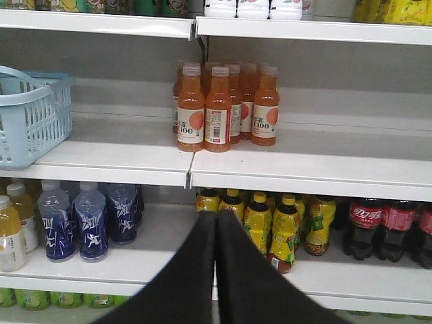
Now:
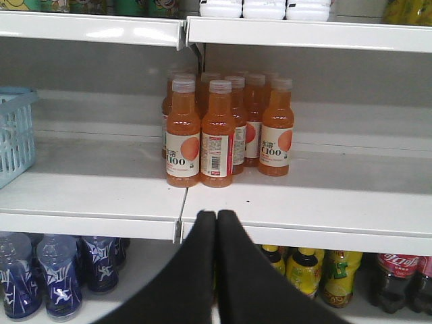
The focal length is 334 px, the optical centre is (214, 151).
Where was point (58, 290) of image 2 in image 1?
[90, 235]
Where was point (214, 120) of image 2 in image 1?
[216, 98]
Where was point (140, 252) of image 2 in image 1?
[153, 215]
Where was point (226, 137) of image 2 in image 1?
[225, 111]
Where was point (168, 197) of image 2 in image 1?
[179, 158]
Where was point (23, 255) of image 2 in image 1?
[64, 206]
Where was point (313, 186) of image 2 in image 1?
[294, 152]
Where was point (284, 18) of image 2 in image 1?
[268, 18]
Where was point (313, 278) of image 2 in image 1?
[293, 223]
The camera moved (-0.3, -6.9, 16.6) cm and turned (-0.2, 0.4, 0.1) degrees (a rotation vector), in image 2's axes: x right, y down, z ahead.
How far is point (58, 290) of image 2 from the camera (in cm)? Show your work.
Same point in image 1: (90, 235)
Lens distortion: small
Corrected for the turn = (90, 235) rotated by (0.2, -0.4, -0.1) degrees = (88, 234)
Parallax in y = 234 - 290 = -56 px
Pixels from centre = 234 - 151 = 83 px
Depth = (focal length * move down - pixels from centre * move ahead) / parallax = (334 * (-6.9) - 83 * 16.6) / (-56) = (-2304.6 - 1377.8) / (-56) = -3682.4 / (-56) = 65.8 cm
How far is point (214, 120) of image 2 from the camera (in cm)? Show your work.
Same point in image 1: (216, 98)
Lens distortion: small
Corrected for the turn = (216, 98) rotated by (0.2, -0.4, -0.1) degrees = (214, 97)
Parallax in y = 97 - 120 = -23 px
Pixels from centre = 97 - 151 = -54 px
Depth = (focal length * move down - pixels from centre * move ahead) / parallax = (334 * (-6.9) - (-54) * 16.6) / (-23) = (-2304.6 - (-896.4)) / (-23) = -1408.2 / (-23) = 61.2 cm
